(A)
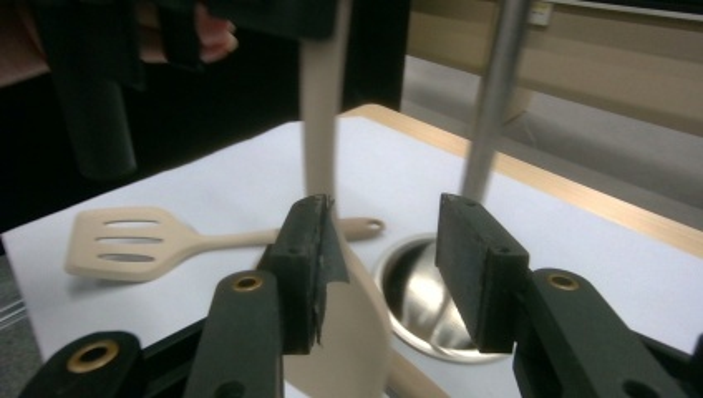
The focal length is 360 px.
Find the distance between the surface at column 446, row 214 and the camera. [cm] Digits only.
10.1

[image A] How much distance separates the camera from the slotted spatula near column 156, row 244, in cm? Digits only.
36.2

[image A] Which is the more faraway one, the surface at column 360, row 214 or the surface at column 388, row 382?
surface at column 360, row 214

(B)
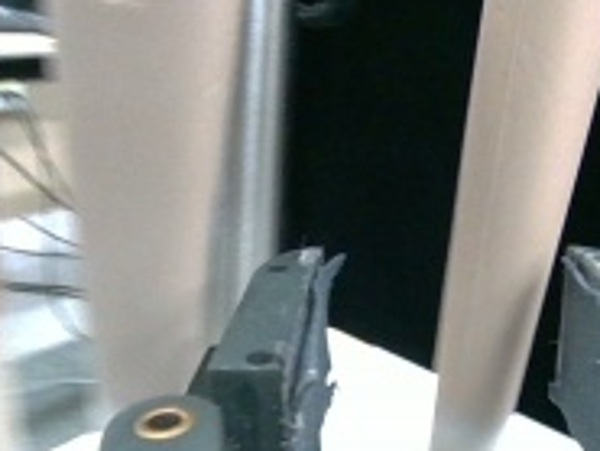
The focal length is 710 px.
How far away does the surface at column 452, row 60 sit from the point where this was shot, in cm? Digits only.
126.4

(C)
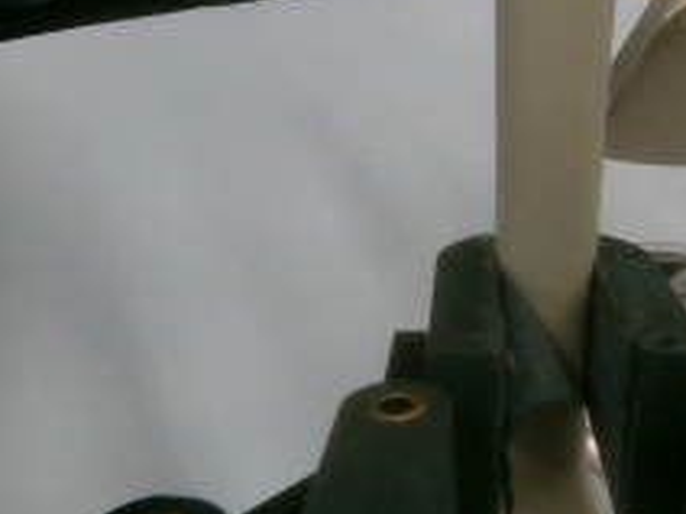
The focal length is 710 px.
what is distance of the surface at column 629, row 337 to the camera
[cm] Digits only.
7.4

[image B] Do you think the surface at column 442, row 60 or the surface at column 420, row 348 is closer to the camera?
surface at column 442, row 60

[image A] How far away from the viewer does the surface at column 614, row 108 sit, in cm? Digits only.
146.4

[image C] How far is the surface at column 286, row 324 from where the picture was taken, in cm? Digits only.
32.6

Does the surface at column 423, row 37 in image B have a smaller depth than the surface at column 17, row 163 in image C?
no

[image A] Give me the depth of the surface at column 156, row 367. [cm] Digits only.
6.2

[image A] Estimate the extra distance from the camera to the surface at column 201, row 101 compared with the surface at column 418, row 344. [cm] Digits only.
43.8

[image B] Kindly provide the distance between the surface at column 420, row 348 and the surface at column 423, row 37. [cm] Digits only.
63.4

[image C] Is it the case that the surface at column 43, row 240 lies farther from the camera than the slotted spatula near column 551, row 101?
yes

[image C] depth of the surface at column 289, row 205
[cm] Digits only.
37.7

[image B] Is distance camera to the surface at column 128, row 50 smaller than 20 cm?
yes

